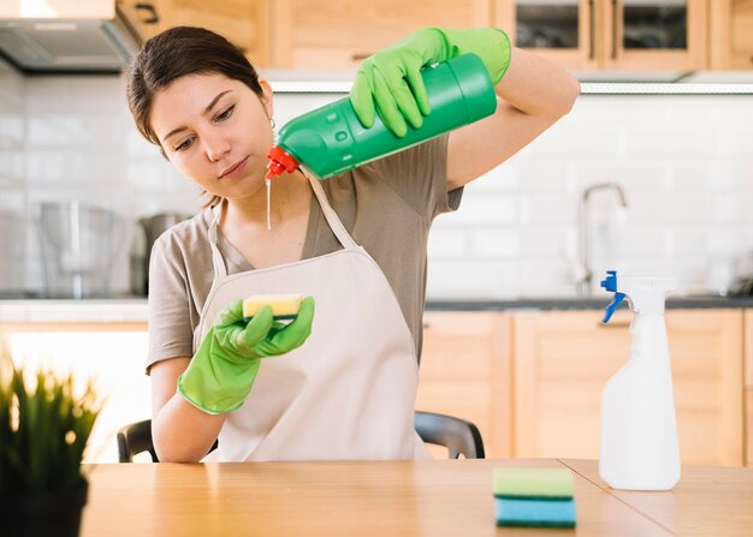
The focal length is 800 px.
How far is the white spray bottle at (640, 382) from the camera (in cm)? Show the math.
Opposite edges: (640, 276), (639, 491)
Actual size ≈ 22.4 cm
Size in the image = √((640 − 639)² + (491 − 276)²) = 215 px
Depth = focal length × actual size / size in the image = 800 × 22.4 / 215 = 83.3 cm
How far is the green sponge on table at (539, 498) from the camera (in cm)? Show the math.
Opposite edges: (494, 498), (575, 498)
Actual size ≈ 7.2 cm
Size in the image = 575 − 494 = 81 px
Depth = focal length × actual size / size in the image = 800 × 7.2 / 81 = 71.1 cm
